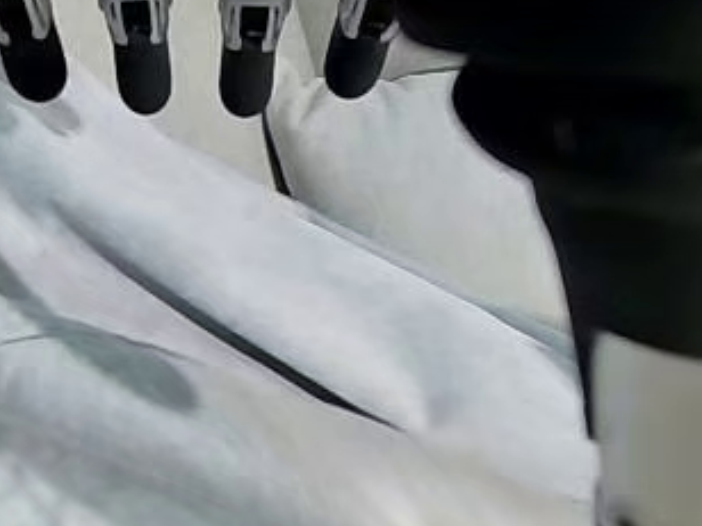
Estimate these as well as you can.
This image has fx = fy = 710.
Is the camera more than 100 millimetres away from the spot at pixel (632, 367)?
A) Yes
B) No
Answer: B
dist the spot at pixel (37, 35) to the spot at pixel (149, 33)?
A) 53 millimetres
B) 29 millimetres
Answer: B
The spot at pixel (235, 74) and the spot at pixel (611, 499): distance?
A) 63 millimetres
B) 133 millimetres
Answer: B
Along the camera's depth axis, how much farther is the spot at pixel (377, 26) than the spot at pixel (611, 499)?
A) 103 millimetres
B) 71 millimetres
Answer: B
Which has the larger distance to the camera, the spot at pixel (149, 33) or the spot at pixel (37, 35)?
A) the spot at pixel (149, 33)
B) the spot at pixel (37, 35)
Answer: A
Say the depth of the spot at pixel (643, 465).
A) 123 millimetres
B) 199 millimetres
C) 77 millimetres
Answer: C
